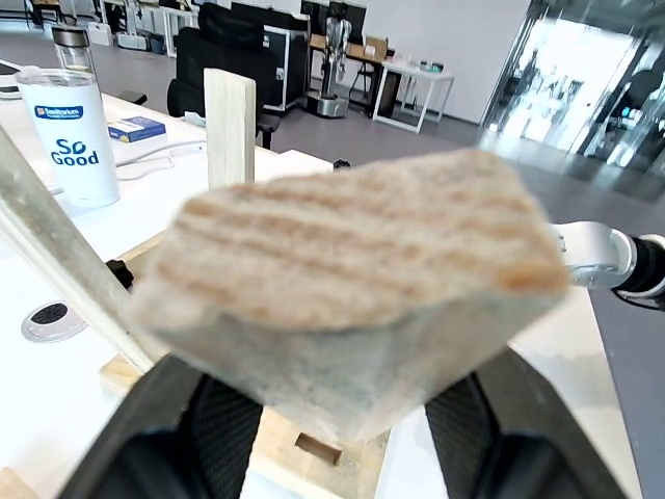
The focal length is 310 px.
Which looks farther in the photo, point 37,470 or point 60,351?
point 60,351

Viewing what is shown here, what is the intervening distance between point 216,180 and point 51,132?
11.92 inches

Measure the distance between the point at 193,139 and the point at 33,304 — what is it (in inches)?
21.19

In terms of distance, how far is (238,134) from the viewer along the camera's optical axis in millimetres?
249

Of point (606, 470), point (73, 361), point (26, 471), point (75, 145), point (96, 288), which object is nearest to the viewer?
point (606, 470)

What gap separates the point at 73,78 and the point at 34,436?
1.356ft

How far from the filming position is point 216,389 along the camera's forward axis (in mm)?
61

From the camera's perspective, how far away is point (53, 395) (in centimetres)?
25.7

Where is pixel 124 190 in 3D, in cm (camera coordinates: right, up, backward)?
(-35.7, 13.4, -52.3)

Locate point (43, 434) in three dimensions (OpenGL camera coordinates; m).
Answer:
(-0.224, -0.122, -0.234)

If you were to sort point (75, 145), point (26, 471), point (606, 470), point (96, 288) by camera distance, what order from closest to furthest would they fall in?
point (606, 470), point (96, 288), point (26, 471), point (75, 145)

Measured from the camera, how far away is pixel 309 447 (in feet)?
0.780

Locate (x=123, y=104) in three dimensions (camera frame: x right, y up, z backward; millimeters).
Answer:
(-598, 463, -870)

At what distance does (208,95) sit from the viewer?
0.797 ft

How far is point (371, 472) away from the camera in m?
0.229

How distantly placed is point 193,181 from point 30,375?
0.410 metres

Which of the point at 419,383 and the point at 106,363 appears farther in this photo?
the point at 106,363

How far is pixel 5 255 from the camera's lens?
1.204 ft

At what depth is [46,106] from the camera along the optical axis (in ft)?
1.230

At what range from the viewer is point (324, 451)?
23.6cm

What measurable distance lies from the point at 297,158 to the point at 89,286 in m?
0.662

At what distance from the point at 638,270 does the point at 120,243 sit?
0.586 meters

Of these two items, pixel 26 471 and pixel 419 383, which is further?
pixel 26 471
